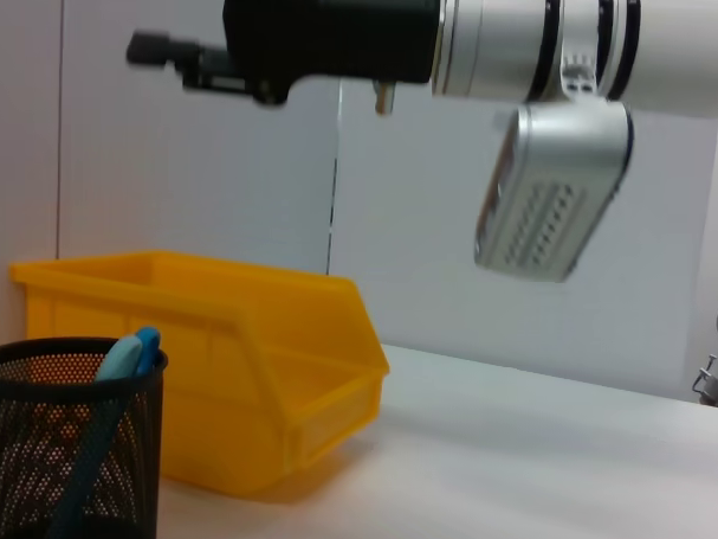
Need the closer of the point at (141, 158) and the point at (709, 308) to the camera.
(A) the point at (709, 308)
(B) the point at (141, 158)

B

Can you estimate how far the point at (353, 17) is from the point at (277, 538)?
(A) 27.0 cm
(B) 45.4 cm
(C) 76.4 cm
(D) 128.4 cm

A

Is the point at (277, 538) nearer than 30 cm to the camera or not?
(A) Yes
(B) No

B

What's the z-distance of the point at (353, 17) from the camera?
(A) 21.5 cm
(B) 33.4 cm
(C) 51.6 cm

B

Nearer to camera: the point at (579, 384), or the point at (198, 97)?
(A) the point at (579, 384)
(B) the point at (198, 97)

B

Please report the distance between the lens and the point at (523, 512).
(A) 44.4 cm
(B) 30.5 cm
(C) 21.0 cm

A

